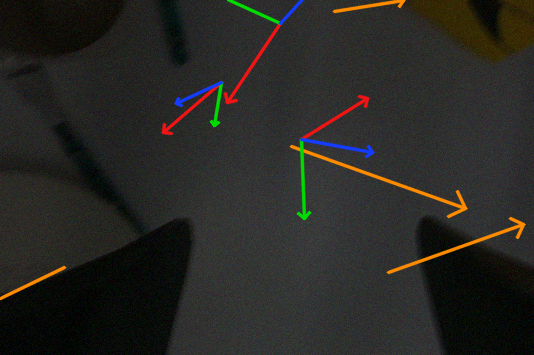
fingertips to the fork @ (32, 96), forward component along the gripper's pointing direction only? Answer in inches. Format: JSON {"estimate_in": 5.7}
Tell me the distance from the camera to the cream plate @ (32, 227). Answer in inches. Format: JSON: {"estimate_in": 11.7}
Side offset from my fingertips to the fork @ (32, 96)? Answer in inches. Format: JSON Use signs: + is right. {"right_in": -7.8}
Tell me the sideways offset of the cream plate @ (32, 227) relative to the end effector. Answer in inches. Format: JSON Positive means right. {"right_in": -8.1}
